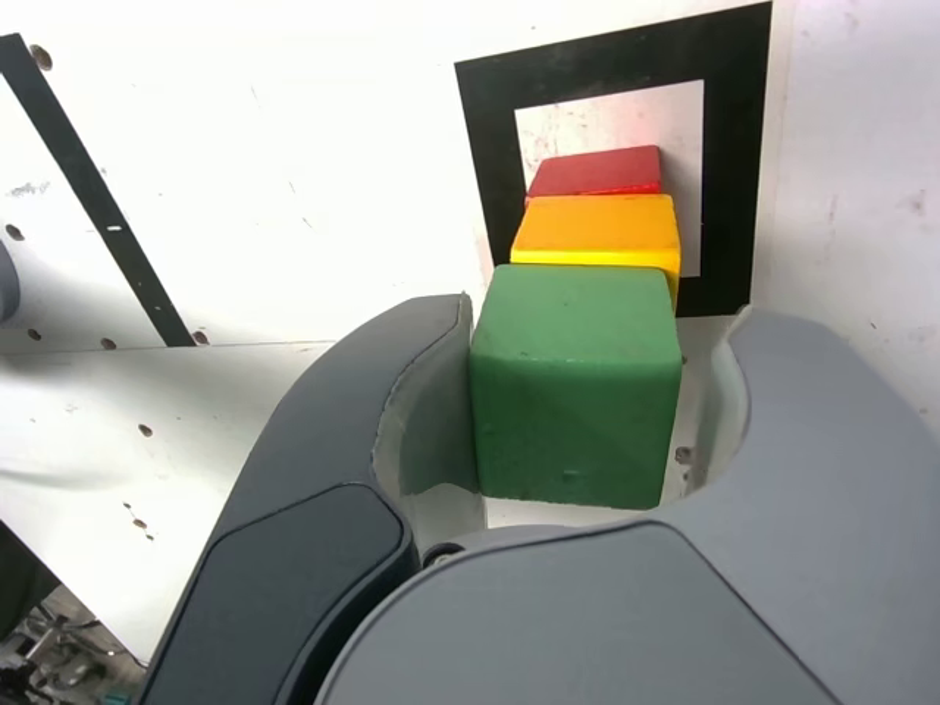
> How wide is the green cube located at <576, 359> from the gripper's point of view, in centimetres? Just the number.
3.9
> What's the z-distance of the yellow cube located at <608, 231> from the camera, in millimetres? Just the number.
147
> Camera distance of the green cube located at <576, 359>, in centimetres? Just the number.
10.9
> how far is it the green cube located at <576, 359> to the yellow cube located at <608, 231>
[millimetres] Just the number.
52
